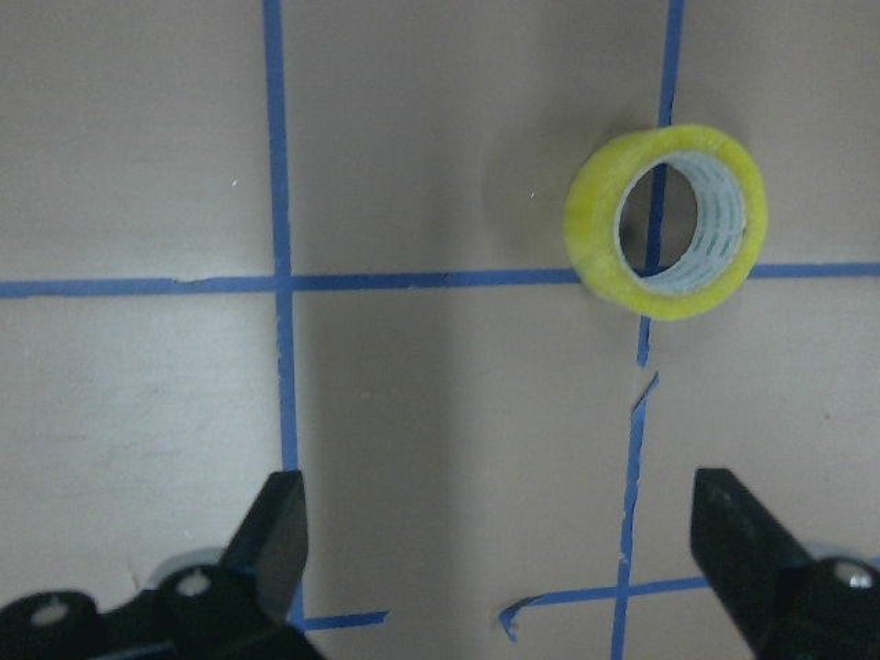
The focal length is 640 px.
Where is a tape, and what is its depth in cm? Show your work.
Pixel: (722, 175)
Edges: (565, 238), (766, 210)
Apparent size = √((766 − 565)² + (238 − 210)²) = 203 px
True size ≈ 11.9 cm
Distance from the camera = focal length × true size ÷ apparent size = 640 × 11.9 ÷ 203 = 37.5 cm
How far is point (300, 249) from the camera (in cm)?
38.4
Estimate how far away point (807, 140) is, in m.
0.430
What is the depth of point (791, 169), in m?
0.432
